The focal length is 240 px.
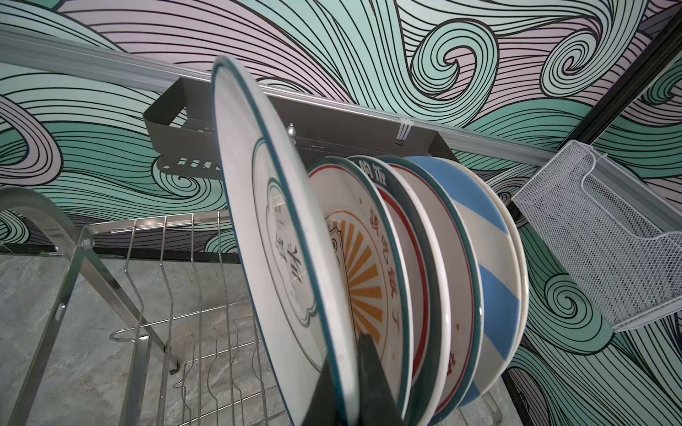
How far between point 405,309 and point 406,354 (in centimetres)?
2.0

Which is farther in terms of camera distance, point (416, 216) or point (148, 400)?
point (148, 400)

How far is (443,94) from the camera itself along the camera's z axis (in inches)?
16.46

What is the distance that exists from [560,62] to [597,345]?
493 millimetres

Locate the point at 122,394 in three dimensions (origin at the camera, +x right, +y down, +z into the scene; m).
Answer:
(-0.365, 0.275, 0.381)

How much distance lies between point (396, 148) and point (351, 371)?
0.41 meters

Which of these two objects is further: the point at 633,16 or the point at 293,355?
the point at 633,16

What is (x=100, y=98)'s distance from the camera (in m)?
0.36

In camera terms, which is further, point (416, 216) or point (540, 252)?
point (540, 252)

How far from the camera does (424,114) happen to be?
1.437 feet

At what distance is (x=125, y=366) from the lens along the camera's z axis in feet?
1.33

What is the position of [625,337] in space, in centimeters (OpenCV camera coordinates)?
(48.2, 21.1, 41.9)

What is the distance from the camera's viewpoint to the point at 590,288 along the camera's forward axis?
0.39 m

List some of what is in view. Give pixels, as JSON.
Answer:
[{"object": "green-rimmed plate", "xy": [281, 228]}]

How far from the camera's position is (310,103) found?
1.204 ft

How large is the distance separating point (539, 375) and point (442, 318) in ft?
2.14

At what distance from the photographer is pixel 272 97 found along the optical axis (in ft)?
1.15

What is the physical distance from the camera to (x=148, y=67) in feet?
1.05
